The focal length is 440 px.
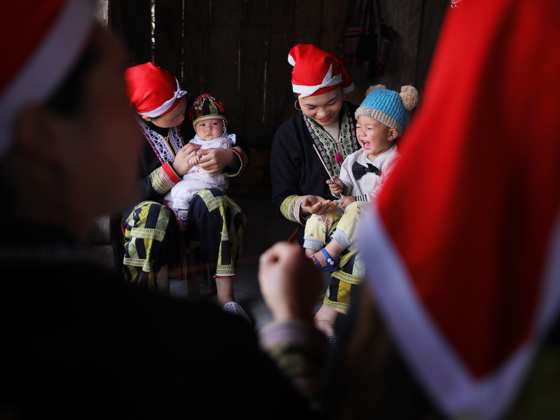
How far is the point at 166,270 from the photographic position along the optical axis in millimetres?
2479

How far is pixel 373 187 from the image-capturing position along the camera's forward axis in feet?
7.88

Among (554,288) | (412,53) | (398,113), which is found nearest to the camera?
(554,288)

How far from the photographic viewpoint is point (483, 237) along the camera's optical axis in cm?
50

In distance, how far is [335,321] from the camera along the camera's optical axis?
7.38ft

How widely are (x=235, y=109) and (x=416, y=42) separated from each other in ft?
7.58

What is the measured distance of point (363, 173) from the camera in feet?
7.97

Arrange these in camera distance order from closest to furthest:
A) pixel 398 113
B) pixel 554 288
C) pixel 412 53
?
pixel 554 288 < pixel 398 113 < pixel 412 53

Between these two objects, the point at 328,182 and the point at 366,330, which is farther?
the point at 328,182

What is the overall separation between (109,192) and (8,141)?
0.16m

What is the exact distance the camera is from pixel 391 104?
2.31 metres

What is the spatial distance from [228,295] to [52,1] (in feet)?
6.74

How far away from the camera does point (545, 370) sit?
0.54 m

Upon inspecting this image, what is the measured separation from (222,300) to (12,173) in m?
2.01

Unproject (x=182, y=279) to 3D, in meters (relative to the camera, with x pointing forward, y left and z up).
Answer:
(2.61, 0.57, -0.41)

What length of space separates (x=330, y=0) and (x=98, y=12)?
3.92m

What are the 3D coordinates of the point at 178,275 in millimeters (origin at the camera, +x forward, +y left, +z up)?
(2615, 602, -387)

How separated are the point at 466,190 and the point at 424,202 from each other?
47mm

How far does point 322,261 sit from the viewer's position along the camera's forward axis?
7.38ft

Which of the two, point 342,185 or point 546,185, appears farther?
point 342,185

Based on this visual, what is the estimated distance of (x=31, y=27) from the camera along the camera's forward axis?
55cm

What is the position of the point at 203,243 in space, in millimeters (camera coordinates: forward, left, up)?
(2460, 425, -187)

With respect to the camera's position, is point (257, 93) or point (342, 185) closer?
point (342, 185)
